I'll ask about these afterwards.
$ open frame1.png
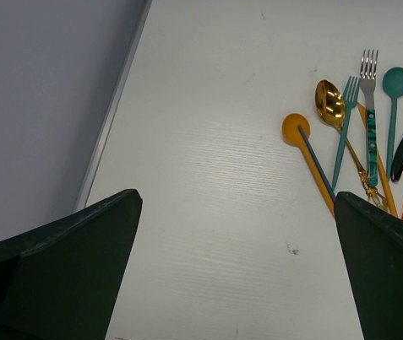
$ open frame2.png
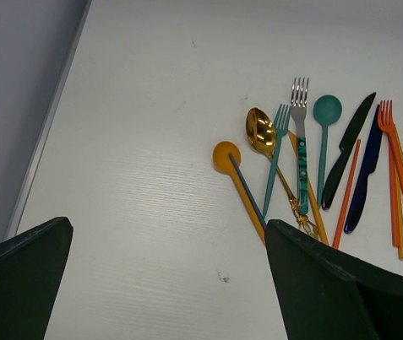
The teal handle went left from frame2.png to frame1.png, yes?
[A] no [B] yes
[A]
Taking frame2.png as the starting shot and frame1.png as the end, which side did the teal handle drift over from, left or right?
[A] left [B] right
[A]
